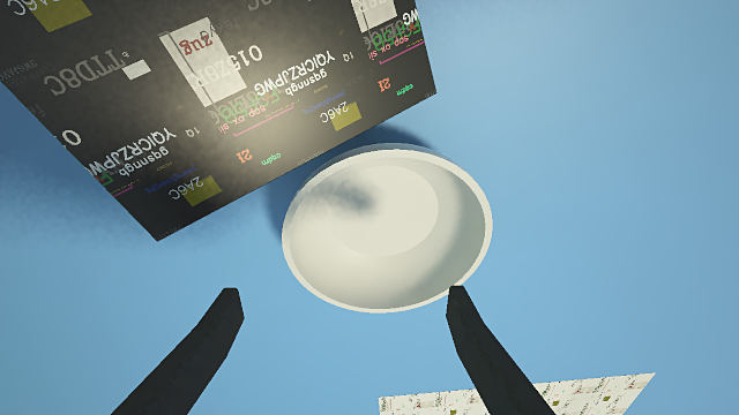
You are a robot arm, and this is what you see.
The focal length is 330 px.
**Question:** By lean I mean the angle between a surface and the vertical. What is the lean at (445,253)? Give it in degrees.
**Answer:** about 42°

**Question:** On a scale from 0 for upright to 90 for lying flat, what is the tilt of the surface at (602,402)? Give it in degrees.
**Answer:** about 90°

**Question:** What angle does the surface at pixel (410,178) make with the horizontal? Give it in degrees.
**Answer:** about 1°

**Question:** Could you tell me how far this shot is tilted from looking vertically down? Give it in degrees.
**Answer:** about 34°

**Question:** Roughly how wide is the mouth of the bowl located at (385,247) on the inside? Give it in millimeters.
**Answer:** about 107 mm

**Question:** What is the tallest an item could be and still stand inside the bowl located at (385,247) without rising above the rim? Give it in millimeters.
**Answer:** about 29 mm

